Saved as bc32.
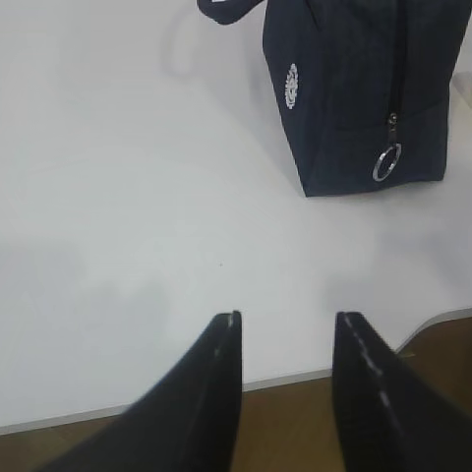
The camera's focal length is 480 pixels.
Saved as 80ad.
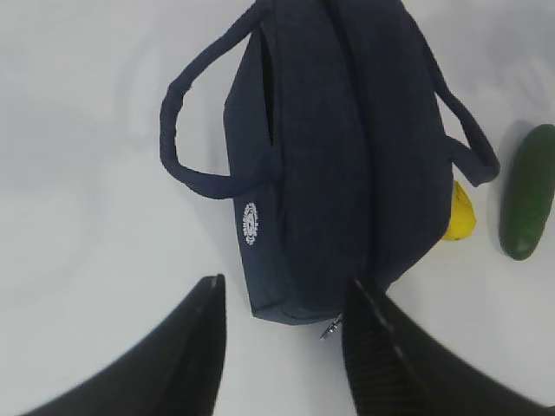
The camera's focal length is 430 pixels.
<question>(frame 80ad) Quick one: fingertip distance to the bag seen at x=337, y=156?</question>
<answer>approx 130 millimetres</answer>
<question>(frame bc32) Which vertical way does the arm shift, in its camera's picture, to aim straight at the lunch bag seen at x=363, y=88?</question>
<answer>Nudge it up.</answer>
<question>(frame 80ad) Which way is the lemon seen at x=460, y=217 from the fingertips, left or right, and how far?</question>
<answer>169 millimetres to the right to line up with the lemon seen at x=460, y=217.</answer>
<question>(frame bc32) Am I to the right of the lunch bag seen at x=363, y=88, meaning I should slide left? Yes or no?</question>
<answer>No.</answer>
